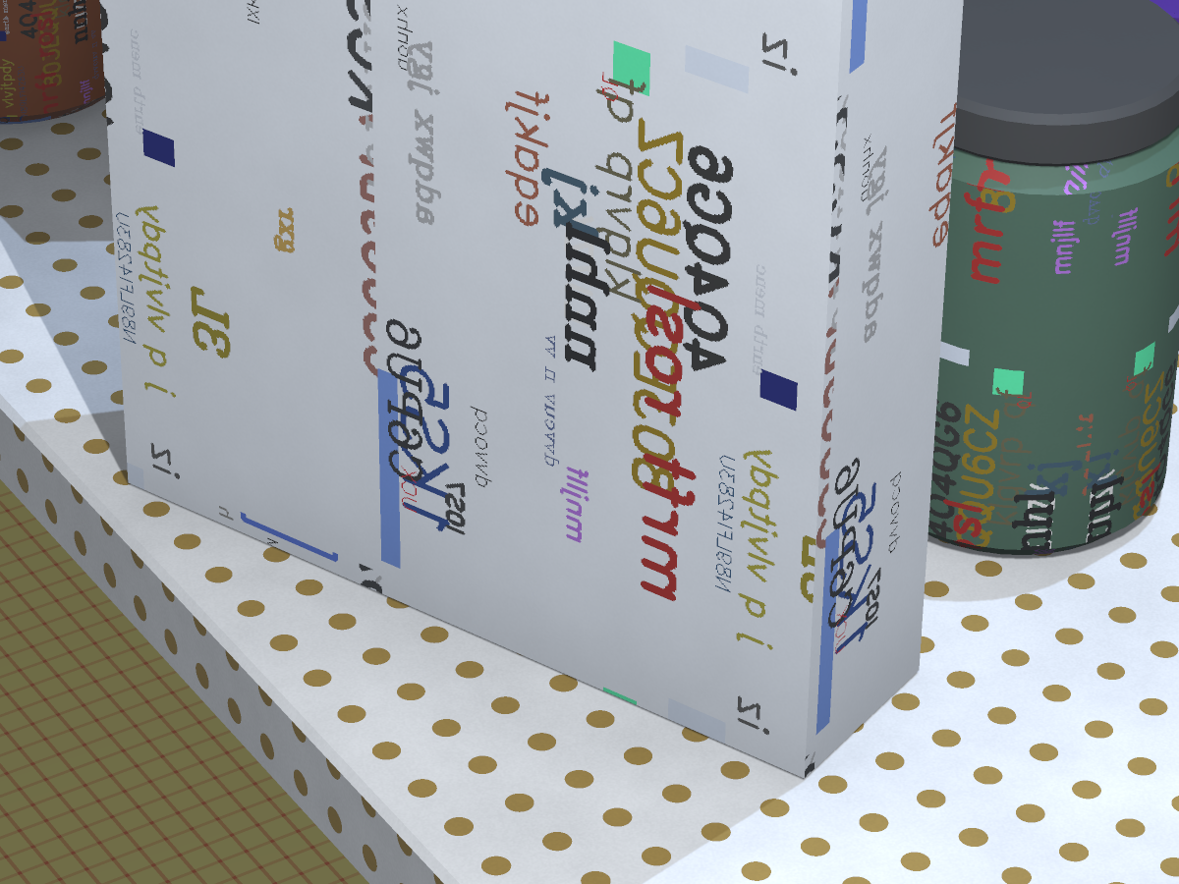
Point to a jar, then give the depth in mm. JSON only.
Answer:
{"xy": [1058, 275], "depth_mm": 1117}

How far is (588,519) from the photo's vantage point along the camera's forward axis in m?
1.10

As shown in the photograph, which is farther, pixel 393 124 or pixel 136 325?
pixel 136 325

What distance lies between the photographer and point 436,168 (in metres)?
1.07

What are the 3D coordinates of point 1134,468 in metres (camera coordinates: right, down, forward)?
(0.142, 0.007, 1.165)

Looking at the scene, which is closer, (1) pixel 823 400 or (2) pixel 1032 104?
(1) pixel 823 400

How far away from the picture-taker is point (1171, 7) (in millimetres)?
1409

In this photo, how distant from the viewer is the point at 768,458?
1.05 meters

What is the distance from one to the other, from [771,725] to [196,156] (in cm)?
20.2

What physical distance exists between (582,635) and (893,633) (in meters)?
0.08

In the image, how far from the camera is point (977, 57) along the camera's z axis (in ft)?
3.67

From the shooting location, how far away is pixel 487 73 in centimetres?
104.5

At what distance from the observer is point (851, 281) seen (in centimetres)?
102.3

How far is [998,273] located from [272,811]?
3.466 feet

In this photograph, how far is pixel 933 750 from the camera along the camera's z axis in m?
1.11

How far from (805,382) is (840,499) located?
39 mm

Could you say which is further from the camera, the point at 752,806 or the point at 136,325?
the point at 136,325

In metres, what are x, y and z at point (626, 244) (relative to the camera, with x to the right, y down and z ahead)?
(0.009, -0.046, 1.045)
